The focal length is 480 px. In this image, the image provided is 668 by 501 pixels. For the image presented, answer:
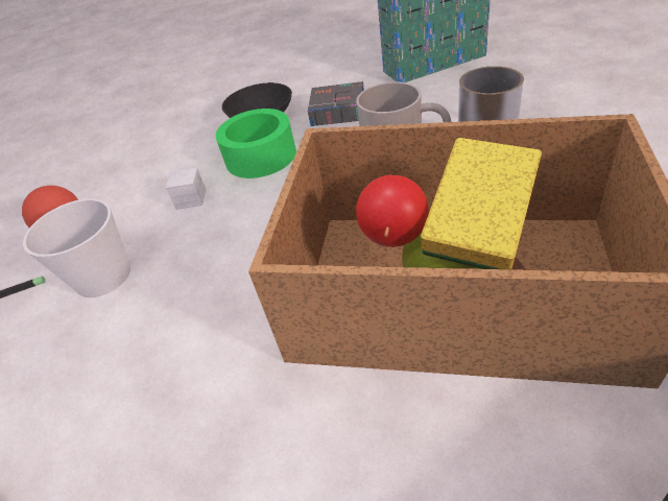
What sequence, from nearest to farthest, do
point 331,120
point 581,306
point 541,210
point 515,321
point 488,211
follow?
point 581,306, point 515,321, point 488,211, point 541,210, point 331,120

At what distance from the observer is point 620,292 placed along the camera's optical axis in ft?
0.998

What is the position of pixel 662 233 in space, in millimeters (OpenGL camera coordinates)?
(236, 12, -346)

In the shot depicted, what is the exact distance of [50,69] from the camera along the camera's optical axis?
3.640ft

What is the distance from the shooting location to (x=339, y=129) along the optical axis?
48.0 centimetres

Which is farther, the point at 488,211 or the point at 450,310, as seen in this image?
the point at 488,211

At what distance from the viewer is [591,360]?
357 millimetres

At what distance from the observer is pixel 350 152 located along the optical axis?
494 millimetres

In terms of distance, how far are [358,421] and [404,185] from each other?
19.2 centimetres

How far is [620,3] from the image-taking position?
2.927 ft

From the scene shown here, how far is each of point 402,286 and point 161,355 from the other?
260mm

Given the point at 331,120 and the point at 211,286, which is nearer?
the point at 211,286

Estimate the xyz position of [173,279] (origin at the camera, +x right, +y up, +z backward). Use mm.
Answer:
(-179, -32, -537)

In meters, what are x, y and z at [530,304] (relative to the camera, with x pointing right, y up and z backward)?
(0.133, -0.036, -0.326)

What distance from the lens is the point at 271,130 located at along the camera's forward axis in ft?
2.309

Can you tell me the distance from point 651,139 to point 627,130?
221 mm

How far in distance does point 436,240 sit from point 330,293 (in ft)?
0.300

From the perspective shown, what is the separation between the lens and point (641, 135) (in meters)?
0.400

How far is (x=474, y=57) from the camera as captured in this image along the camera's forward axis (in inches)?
32.04

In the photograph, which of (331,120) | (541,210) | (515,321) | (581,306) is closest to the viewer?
(581,306)

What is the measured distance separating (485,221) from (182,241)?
36.9 centimetres

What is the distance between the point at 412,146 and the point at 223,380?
28.5 centimetres

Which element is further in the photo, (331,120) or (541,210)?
(331,120)
